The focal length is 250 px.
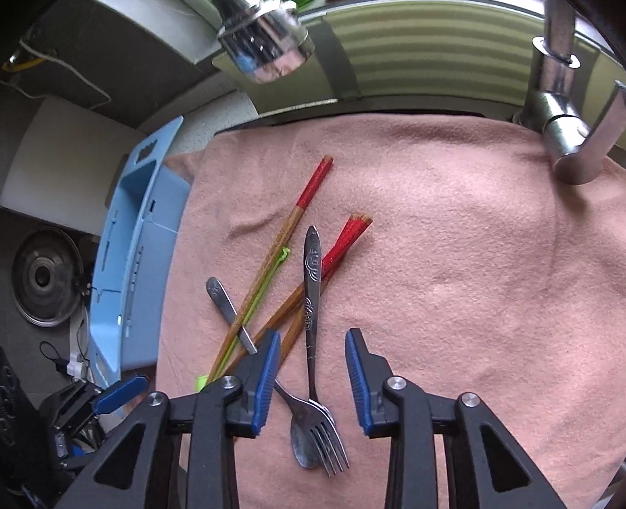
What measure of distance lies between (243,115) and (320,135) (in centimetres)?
18.7

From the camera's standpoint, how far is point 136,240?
216mm

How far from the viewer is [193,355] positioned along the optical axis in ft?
0.687

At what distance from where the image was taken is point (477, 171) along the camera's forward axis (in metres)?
0.132

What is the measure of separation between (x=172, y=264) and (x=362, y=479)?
0.936 feet

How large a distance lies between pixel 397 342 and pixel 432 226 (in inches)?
2.85

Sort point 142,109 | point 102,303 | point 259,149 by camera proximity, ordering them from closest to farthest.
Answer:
point 259,149 → point 102,303 → point 142,109

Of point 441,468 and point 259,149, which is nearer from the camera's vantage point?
point 441,468

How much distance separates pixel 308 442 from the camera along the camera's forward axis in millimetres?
137

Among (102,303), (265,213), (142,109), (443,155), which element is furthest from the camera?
(142,109)

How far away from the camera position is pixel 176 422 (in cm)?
5.9

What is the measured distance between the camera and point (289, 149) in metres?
0.210

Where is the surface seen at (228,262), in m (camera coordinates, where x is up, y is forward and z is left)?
(-0.007, 0.208, 0.073)

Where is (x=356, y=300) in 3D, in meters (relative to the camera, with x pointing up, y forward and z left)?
(-0.028, 0.151, -0.027)

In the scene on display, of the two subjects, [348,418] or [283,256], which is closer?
[348,418]

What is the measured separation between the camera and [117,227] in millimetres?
318

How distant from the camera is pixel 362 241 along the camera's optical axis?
0.158 meters

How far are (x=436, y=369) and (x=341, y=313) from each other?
69mm

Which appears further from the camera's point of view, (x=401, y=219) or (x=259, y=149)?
(x=259, y=149)

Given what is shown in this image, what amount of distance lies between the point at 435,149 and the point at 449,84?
0.100 m

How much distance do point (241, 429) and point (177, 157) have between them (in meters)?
0.428

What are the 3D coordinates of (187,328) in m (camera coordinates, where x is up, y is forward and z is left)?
(-0.073, 0.222, 0.128)

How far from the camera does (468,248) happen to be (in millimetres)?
126
